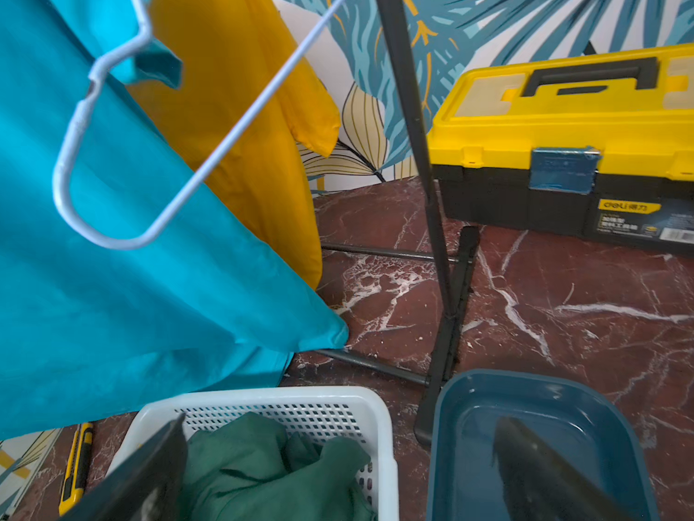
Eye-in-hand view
> Is the fingertip distance to the dark blue tray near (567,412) shorter than 20 centimeters?
No
